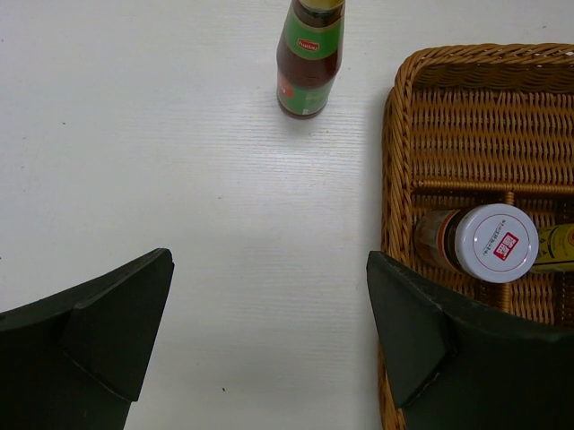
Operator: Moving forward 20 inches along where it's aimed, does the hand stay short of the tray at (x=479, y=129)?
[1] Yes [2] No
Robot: 2
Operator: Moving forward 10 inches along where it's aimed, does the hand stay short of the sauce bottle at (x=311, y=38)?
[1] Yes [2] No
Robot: 2
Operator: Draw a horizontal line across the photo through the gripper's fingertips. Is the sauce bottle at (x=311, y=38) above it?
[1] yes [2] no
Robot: 1
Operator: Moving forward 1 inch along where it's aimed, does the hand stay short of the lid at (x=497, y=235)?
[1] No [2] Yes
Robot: 2
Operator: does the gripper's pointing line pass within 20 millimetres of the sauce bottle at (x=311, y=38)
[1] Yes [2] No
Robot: 2
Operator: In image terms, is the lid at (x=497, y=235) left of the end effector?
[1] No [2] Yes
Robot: 1
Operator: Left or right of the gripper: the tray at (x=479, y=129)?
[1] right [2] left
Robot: 1
